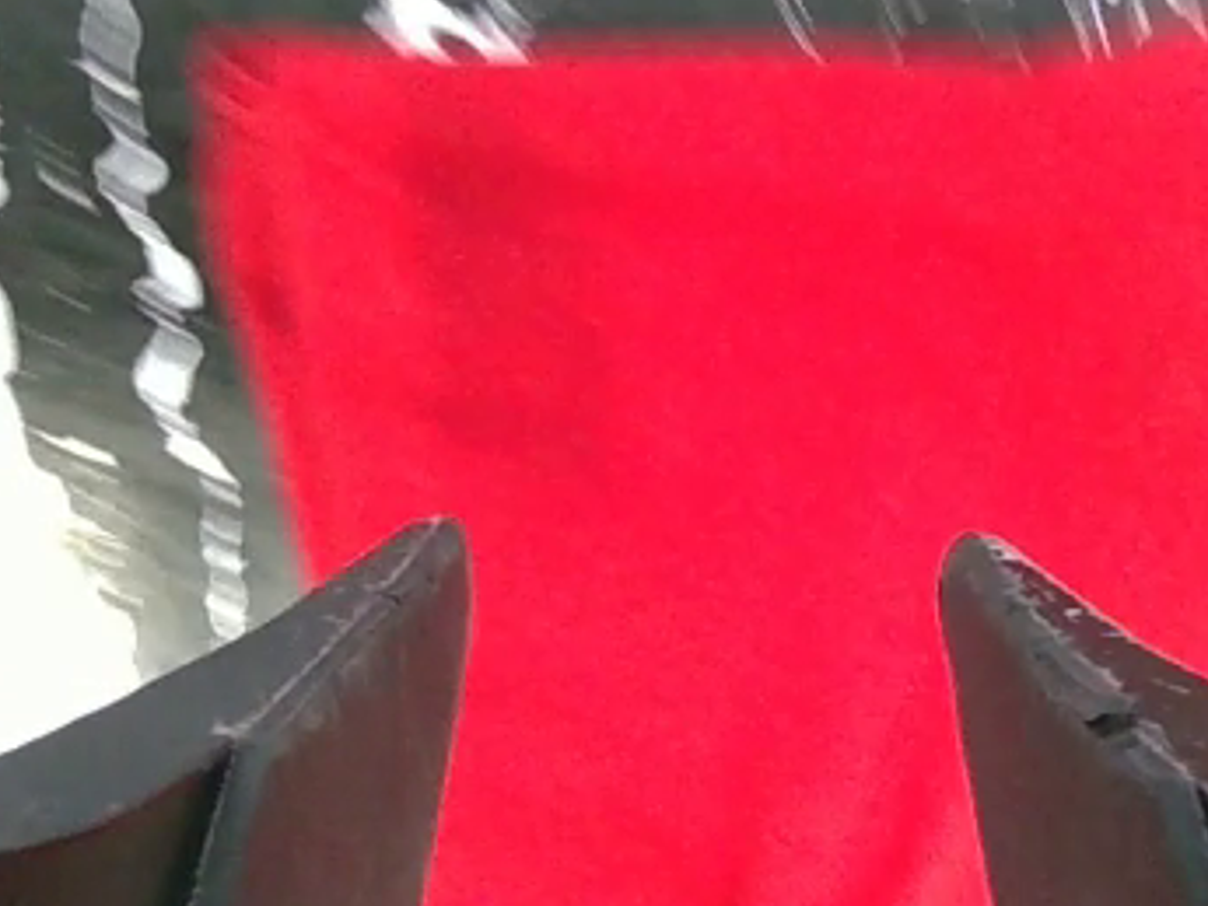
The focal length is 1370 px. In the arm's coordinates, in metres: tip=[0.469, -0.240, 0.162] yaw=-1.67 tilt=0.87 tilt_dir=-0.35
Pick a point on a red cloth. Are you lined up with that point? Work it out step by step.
Red cloth: pixel (730, 330)
Going straight down, the gripper lands at: (534, 470)
Offset right in the picture ≈ 0.040 m
Offset up in the picture ≈ 0.029 m
Picture right, in the arm's axes = (cos(yaw), sin(yaw)) = (cos(-1.67), sin(-1.67)) = (-0.099, -0.995)
Picture up, in the arm's axes = (-sin(yaw), cos(yaw)) = (0.995, -0.099)
Move = offset right * picture right + offset up * picture up = 0.040 * (-0.099, -0.995) + 0.029 * (0.995, -0.099) = (0.025, -0.043) m
New position = tip + move = (0.469, -0.240) + (0.025, -0.043) = (0.494, -0.283) m
Distance to move = sqrt(0.025^2 + (-0.043)^2) = 0.050 m
Lined up (within 0.02 m)? 0.050 >= 0.02, so no
